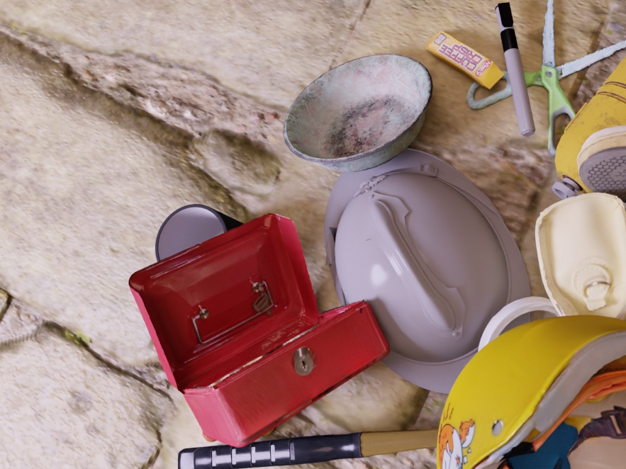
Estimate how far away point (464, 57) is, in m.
0.660
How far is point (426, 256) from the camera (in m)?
0.541
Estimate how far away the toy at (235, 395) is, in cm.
66.0
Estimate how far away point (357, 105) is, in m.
0.637
